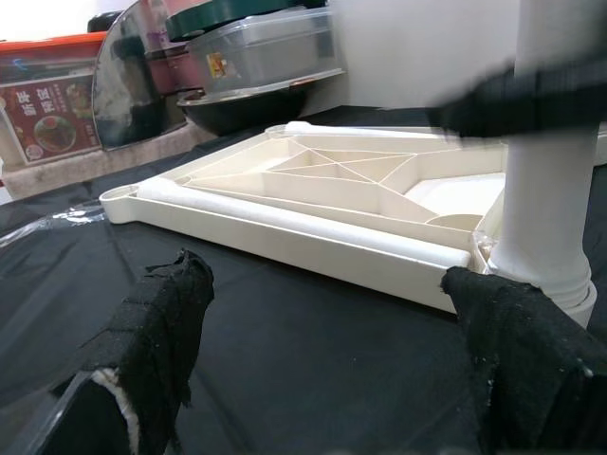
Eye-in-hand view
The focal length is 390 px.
Q: Camera distance of point (179, 23)?
A: roughly 83.9 cm
Q: what depth is point (285, 409) at
A: roughly 20.4 cm
Q: Am I right that point (526, 435) is closer to the camera than point (141, 72), or not? Reply YES or NO.
A: YES
Q: From the camera, how far is point (383, 329)?
A: roughly 24.7 cm
Q: Point (162, 235) is how far from the camera?
A: roughly 44.0 cm
Q: Give the depth of point (543, 267) relative to the camera.
A: roughly 19.6 cm
Q: Between point (162, 235) and point (526, 435), how far is it?
A: roughly 42.4 cm
